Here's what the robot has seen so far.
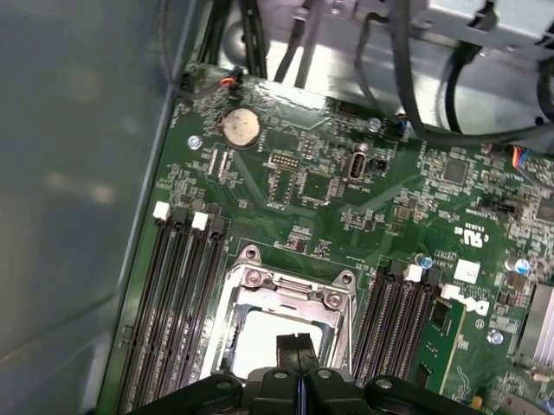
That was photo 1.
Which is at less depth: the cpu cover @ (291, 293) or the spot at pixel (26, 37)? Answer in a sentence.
Of the two, the cpu cover @ (291, 293) and the spot at pixel (26, 37), the one nearest the camera is the spot at pixel (26, 37).

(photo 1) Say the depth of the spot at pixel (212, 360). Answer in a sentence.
Measured from the camera, the spot at pixel (212, 360) is 19.3cm away.

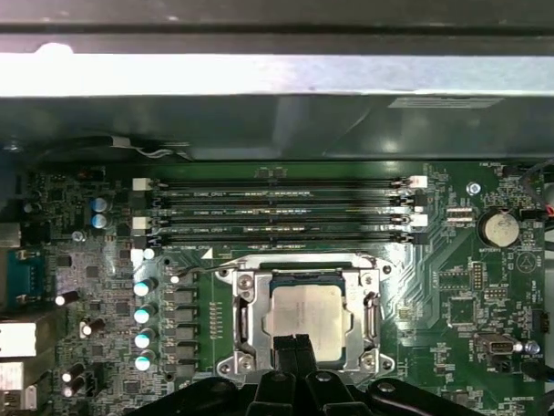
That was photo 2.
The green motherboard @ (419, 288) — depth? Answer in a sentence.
The green motherboard @ (419, 288) lies at roughly 21.1cm from the camera.

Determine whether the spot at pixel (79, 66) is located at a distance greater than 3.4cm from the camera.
Yes.

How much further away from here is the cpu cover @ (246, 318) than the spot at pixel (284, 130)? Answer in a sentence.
The range offset of the cpu cover @ (246, 318) beyond the spot at pixel (284, 130) is 5.8cm.

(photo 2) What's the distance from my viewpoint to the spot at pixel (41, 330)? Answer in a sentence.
The spot at pixel (41, 330) sits 17.9cm from the camera.

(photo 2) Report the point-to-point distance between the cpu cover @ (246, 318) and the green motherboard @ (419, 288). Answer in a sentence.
The distance from the cpu cover @ (246, 318) to the green motherboard @ (419, 288) is 10.2cm.

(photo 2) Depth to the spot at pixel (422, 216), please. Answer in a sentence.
The spot at pixel (422, 216) has a depth from the camera of 19.4cm.

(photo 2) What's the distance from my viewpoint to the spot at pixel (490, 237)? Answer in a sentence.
The estimated depth of the spot at pixel (490, 237) from the camera is 20.7cm.

